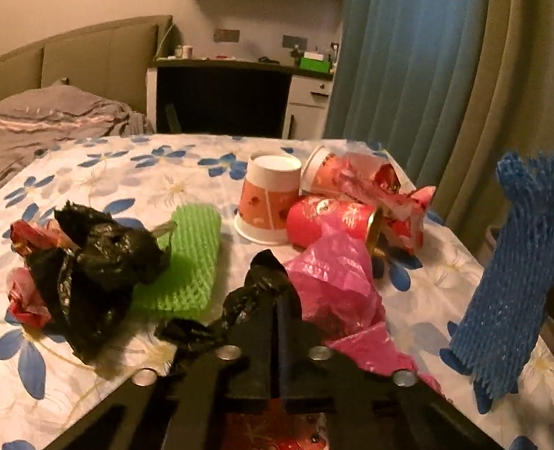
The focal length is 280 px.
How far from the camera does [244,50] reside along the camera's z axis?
1.548m

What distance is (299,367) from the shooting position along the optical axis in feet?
0.237

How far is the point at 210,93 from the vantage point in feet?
4.686

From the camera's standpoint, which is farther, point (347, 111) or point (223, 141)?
point (347, 111)

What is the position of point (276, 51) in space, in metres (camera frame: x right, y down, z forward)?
(-0.002, -1.181, 1.583)

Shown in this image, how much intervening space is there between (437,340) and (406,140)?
635mm

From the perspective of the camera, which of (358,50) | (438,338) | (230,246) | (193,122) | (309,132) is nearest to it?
(438,338)

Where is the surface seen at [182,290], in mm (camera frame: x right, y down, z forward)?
(-70, 48, 189)

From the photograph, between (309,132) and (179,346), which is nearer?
(179,346)

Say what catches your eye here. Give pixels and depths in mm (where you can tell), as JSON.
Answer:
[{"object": "pink plastic bag", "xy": [337, 275], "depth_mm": 147}, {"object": "black plastic bag", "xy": [252, 302]}, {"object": "green foam net", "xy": [189, 262]}]

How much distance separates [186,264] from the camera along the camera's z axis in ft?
0.679

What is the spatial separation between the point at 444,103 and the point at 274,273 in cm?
63.3

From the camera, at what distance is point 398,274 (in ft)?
0.895

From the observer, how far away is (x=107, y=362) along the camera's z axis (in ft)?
0.476

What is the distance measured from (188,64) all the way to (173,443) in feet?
4.624

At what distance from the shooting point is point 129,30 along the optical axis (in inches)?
44.86

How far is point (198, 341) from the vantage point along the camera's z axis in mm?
135

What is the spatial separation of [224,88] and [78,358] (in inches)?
60.42
